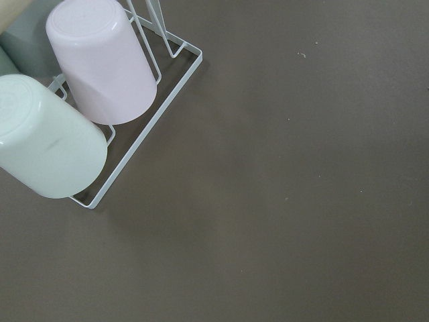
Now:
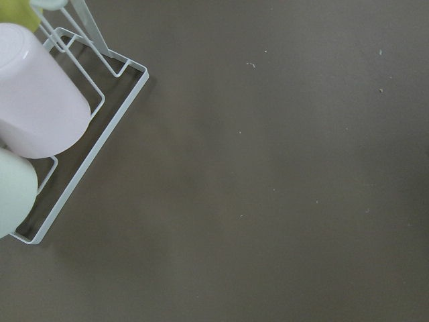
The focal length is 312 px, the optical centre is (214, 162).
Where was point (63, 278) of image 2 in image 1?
[115, 242]
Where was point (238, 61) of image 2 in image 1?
[290, 50]
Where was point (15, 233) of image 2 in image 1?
[73, 196]
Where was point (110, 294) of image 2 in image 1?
[158, 261]
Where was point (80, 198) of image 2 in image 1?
[133, 170]
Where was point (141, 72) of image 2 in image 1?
[194, 54]
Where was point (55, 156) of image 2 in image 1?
[114, 127]
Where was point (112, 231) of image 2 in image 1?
[162, 202]
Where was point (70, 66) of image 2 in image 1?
hidden
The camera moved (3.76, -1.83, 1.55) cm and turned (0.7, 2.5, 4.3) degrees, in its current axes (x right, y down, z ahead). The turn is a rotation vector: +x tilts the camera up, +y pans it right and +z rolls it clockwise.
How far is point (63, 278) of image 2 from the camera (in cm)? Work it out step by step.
Same point in image 1: (115, 242)
Lens distortion: small
Without the rotation = (115, 242) rotated by (-0.7, -2.5, -4.3) degrees = (106, 255)
Parallax in x = 106 − 63 = 43 px
Pixels from centre = 106 − 214 = -108 px
Depth = (focal length × move right − pixels from centre × move ahead) ÷ parallax = (312 × 3.76 − (-108) × 1.55) ÷ 43 = (1173.12 − (-167.4)) ÷ 43 = 1340.52 ÷ 43 = 31.2 cm
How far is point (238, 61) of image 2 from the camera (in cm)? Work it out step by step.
Same point in image 1: (290, 50)
Lens distortion: small
Without the rotation = (290, 50) rotated by (-0.7, -2.5, -4.3) degrees = (267, 50)
Parallax in x = 267 − 238 = 29 px
Pixels from centre = 267 − 214 = 53 px
Depth = (focal length × move right − pixels from centre × move ahead) ÷ parallax = (312 × 3.76 − 53 × 1.55) ÷ 29 = (1173.12 − 82.15) ÷ 29 = 1090.97 ÷ 29 = 37.6 cm
